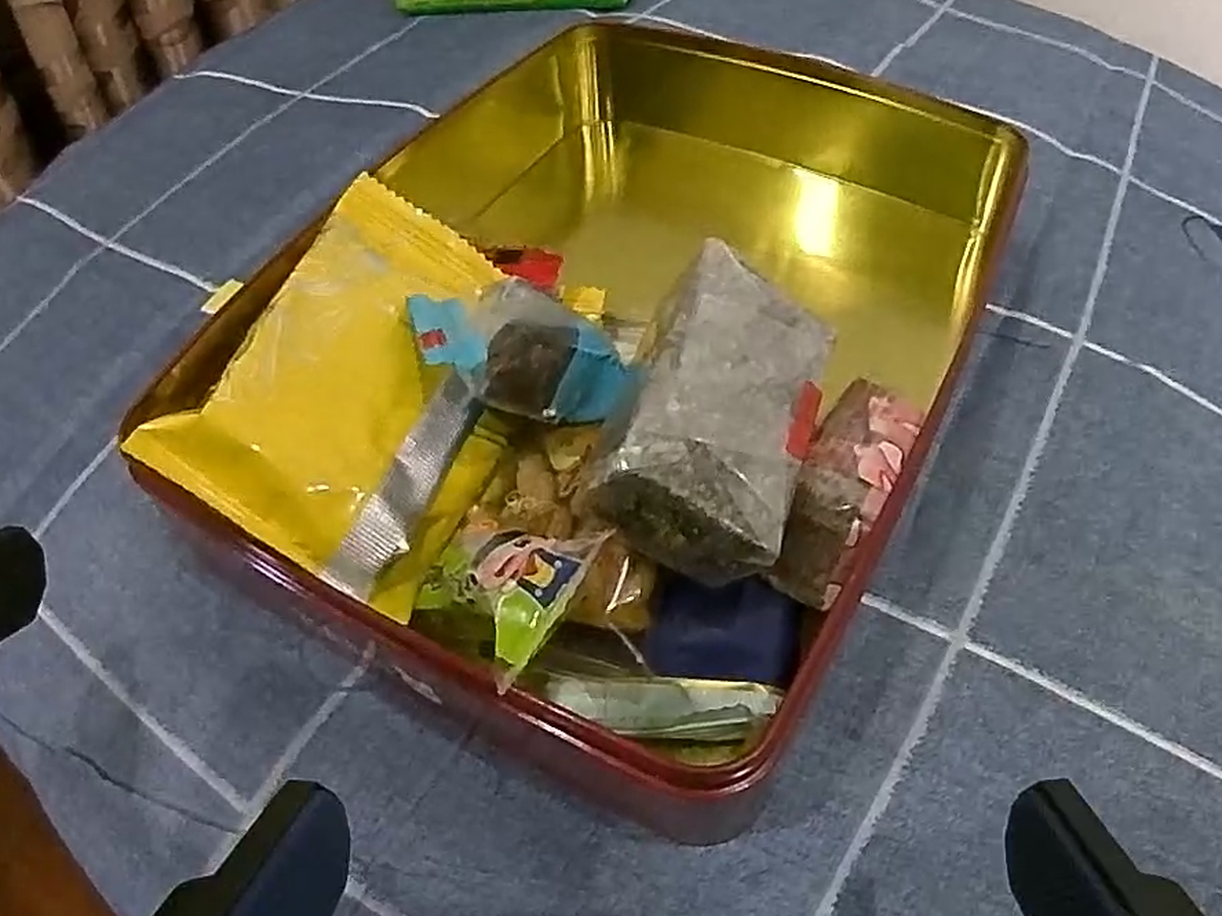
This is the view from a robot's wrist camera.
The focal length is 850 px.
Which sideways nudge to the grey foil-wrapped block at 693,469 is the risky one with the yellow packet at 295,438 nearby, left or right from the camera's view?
left

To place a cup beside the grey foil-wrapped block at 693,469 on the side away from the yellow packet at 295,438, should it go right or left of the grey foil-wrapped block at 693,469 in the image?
right

